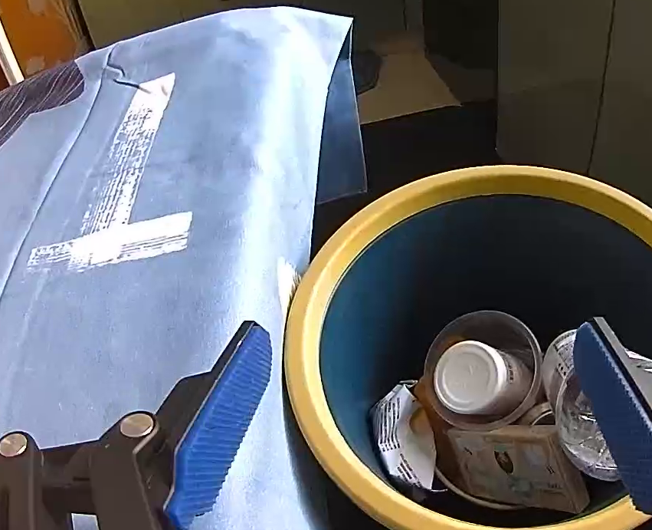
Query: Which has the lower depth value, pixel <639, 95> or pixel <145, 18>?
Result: pixel <639, 95>
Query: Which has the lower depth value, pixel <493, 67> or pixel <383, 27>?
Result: pixel <493, 67>
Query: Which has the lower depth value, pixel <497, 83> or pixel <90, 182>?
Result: pixel <90, 182>
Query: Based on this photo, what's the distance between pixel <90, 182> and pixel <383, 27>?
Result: 172.3 centimeters
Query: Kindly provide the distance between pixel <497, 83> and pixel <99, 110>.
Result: 94.2 centimeters
